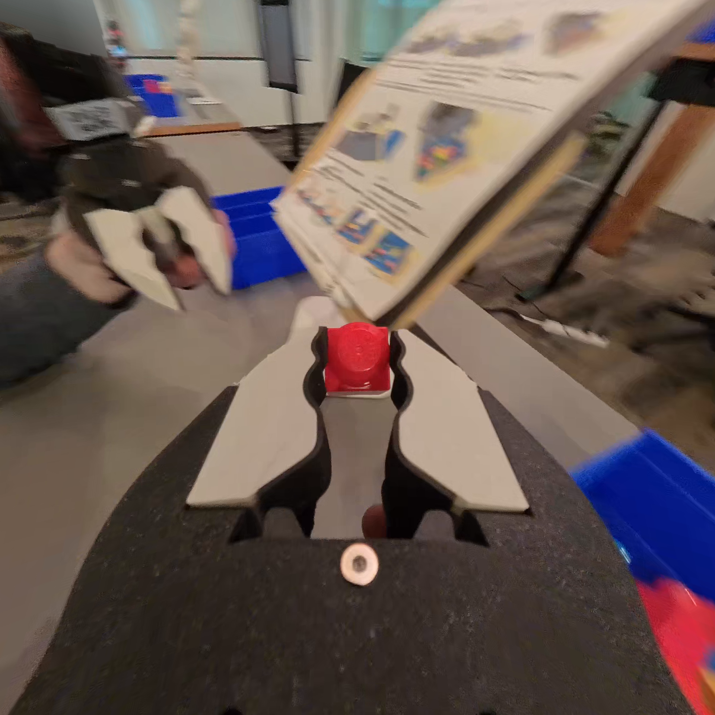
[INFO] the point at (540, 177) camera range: 212 millimetres.
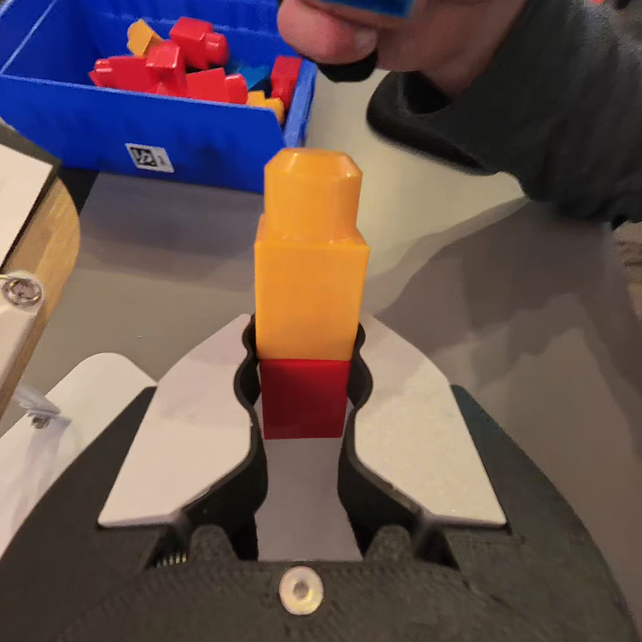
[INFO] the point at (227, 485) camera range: 64 millimetres.
